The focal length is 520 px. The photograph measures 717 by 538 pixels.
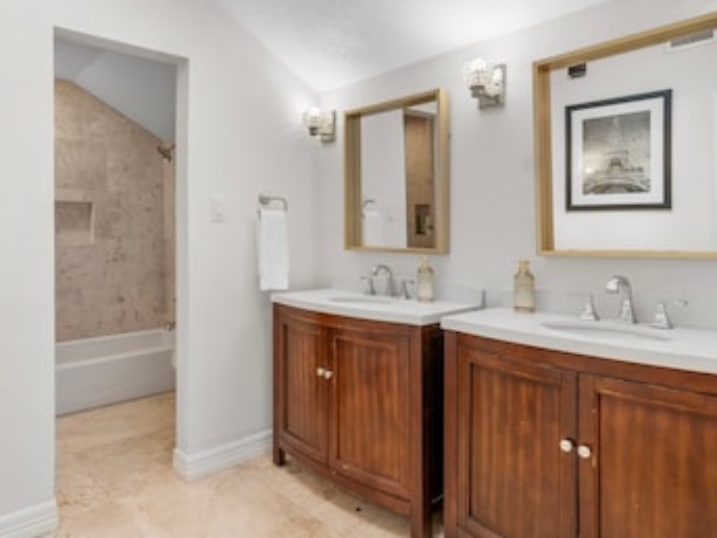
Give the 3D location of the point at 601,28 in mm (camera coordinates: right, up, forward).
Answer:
(827, 851, 1909)

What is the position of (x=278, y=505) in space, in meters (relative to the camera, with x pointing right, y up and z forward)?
(-0.36, -0.98, 2.24)

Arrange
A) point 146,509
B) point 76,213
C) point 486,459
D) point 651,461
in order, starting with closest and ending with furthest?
point 651,461, point 486,459, point 146,509, point 76,213

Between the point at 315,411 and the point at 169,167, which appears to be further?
the point at 169,167

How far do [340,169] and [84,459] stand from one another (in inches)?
76.9

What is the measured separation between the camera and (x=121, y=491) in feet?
7.39

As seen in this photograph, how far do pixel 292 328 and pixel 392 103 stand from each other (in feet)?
3.82

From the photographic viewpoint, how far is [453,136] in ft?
7.60

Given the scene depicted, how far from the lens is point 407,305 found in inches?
91.1

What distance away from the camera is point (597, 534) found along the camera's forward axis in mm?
1572

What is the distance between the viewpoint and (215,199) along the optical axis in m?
2.41

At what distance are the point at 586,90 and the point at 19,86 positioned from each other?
6.78 ft

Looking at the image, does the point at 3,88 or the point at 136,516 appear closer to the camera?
the point at 3,88

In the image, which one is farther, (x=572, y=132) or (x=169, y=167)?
(x=169, y=167)

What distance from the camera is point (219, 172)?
2420mm

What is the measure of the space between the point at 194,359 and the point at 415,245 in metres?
1.16

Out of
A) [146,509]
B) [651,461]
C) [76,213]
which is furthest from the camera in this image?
[76,213]

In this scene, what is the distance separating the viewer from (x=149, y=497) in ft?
7.27

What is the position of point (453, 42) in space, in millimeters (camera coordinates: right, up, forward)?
(387, 982, 2266)

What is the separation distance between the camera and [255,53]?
2.54 metres

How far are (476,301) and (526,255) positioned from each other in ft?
0.94

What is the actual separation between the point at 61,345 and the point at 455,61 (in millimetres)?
2921

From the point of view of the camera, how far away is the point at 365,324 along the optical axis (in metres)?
2.08
